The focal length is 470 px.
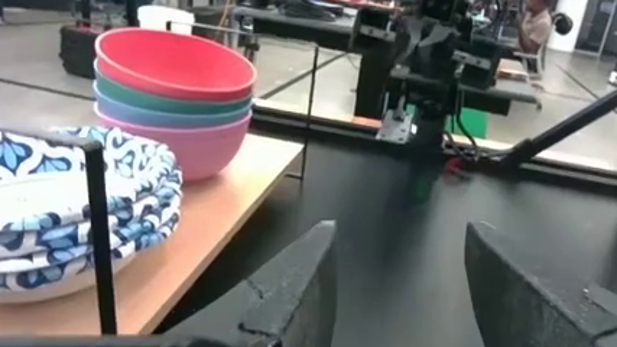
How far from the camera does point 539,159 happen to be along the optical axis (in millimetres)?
755

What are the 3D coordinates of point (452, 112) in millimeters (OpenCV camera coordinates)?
(234, -99, 734)

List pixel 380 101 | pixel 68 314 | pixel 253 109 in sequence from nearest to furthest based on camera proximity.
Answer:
pixel 68 314 → pixel 253 109 → pixel 380 101

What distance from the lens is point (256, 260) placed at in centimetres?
46.0

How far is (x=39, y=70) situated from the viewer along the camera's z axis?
4.102 m

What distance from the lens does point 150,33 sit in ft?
1.665

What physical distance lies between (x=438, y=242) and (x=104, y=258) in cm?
36.7

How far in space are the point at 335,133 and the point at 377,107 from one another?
1.199 feet

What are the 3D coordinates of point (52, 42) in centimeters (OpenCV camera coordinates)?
(-263.3, -136.5, 511.1)

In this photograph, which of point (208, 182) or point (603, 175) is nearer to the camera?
point (208, 182)

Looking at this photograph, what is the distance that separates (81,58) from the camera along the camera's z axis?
4154mm

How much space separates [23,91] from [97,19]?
1384mm

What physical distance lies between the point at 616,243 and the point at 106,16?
5.032 meters

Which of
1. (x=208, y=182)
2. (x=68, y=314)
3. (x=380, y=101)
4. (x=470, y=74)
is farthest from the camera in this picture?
(x=380, y=101)

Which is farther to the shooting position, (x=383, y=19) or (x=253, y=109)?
(x=253, y=109)

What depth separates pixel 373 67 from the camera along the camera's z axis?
1123 millimetres

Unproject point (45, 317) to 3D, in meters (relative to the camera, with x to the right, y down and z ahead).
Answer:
(-0.161, 0.088, 0.309)

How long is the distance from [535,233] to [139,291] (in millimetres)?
451

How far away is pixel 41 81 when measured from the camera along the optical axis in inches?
150.37

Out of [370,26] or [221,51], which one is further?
[370,26]

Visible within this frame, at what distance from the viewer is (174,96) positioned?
0.414 metres

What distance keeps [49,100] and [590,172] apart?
360.1 centimetres

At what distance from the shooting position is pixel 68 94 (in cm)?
361.4
